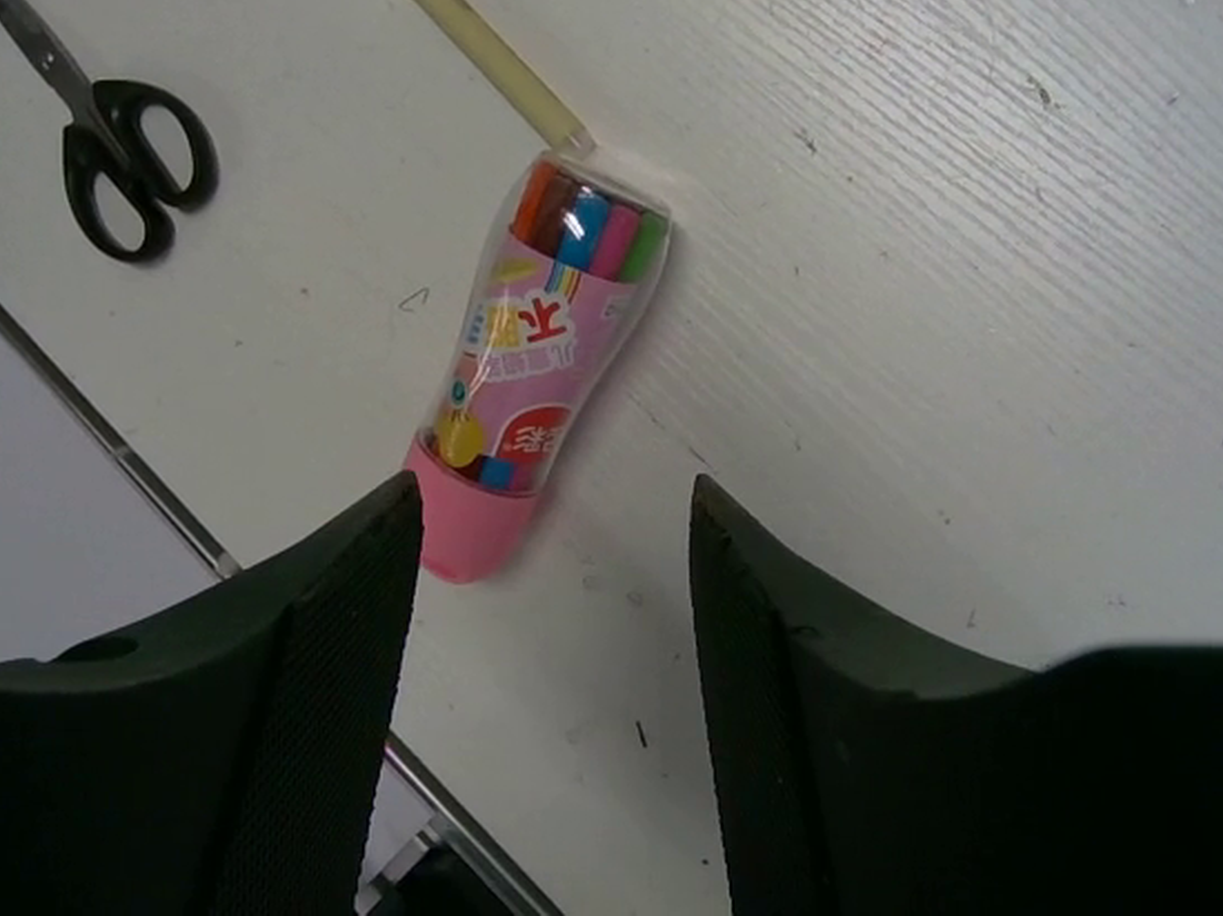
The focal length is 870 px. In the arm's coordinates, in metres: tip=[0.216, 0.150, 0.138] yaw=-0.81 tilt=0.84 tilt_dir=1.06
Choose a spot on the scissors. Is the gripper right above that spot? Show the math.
Scissors: at (107, 143)
Where the gripper would land: (697, 415)
Gap right in the image ≈ -0.222 m
Gap up in the image ≈ 0.093 m
Image right, in the arm's axes = (cos(yaw), sin(yaw)) = (cos(-0.81), sin(-0.81)) = (0.689, -0.724)
Image up, in the arm's axes = (-sin(yaw), cos(yaw)) = (0.724, 0.689)
Move = gap right · image right + gap up · image up = -0.222 · (0.689, -0.724) + 0.093 · (0.724, 0.689) = (-0.086, 0.225) m
Goal = tip + move = (0.216, 0.150) + (-0.086, 0.225) = (0.130, 0.375) m
Distance to move = √((-0.086)² + 0.225²) = 0.241 m
Lined up (within 0.02 m)? 0.241 ≥ 0.02, so no
